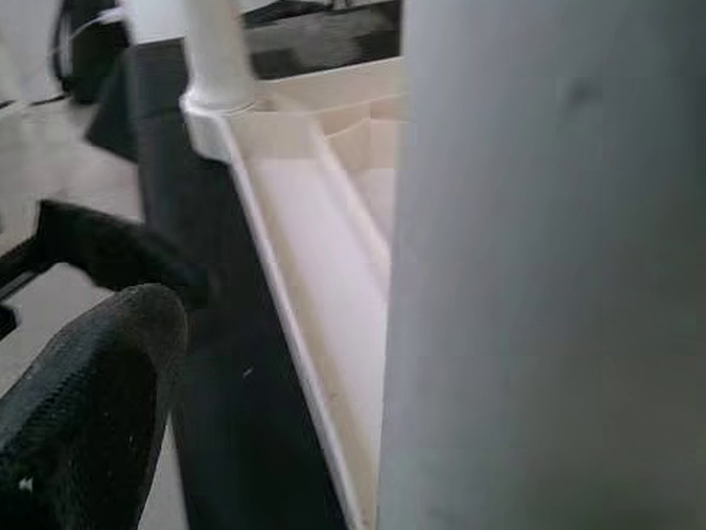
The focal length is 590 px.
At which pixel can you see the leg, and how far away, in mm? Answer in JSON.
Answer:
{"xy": [586, 240], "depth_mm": 66}

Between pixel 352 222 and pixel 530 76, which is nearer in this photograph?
pixel 530 76

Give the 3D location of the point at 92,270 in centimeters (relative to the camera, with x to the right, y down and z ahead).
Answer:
(-9.9, 0.2, 22.1)

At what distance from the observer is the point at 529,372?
2.93 inches

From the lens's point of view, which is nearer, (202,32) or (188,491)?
(188,491)

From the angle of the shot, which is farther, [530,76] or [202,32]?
[202,32]

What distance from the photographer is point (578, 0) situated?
0.056m

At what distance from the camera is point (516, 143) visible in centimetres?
6.4

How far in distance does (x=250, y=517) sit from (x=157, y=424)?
14.8cm

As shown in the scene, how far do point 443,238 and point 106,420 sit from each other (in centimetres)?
4.7

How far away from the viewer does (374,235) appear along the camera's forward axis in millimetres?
290

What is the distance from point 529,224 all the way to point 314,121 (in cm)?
30.9

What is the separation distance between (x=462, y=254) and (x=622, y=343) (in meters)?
0.021

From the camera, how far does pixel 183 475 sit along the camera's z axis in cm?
22.6

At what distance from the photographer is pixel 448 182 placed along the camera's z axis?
0.229 ft

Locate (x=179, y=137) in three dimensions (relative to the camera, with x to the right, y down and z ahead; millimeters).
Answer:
(-122, -90, 406)

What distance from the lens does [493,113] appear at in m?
0.065

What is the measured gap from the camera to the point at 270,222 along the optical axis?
0.985 feet
